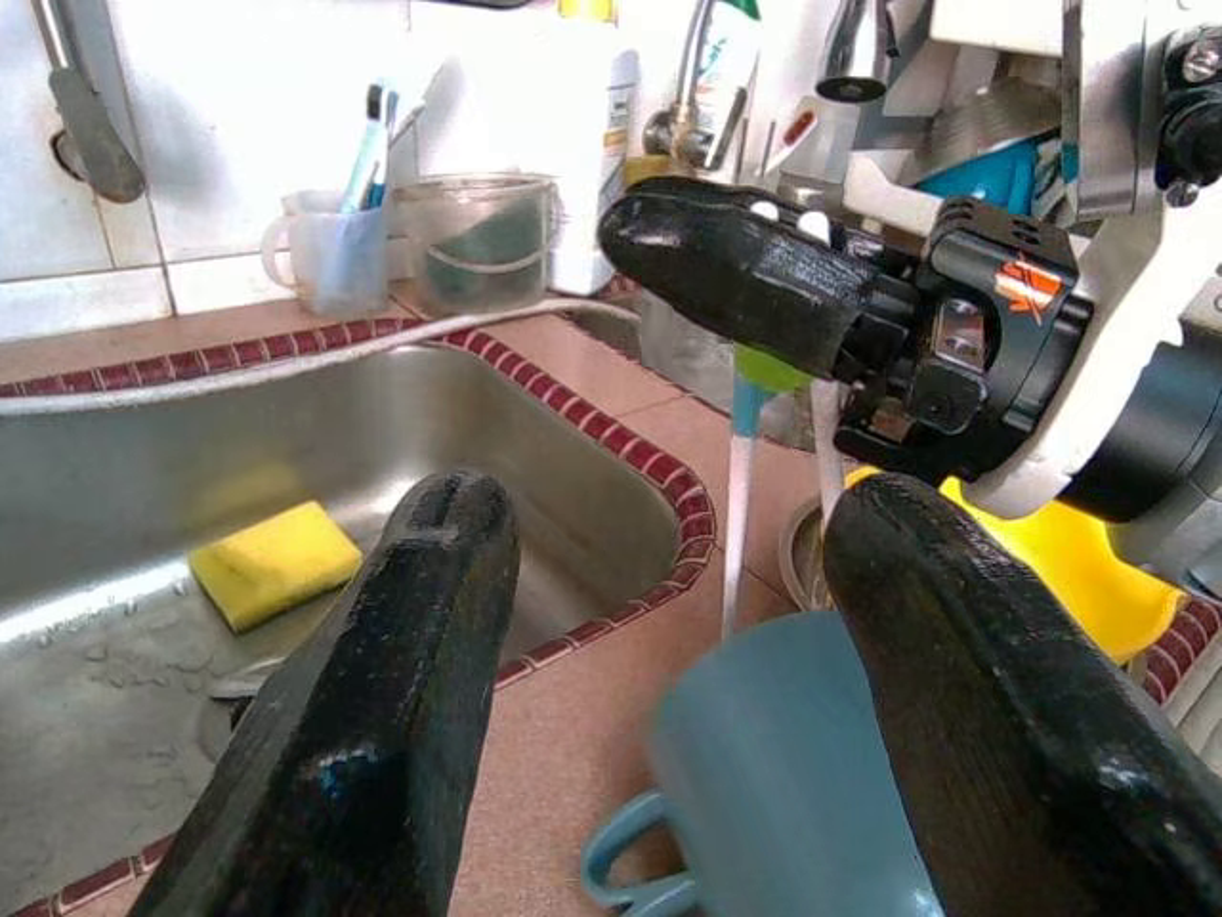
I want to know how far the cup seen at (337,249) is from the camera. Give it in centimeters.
52.7 cm.
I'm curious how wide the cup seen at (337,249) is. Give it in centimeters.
9.0 cm.
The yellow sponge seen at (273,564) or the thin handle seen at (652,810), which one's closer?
The thin handle.
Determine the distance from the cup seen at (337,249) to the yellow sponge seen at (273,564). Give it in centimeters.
22.0 cm.
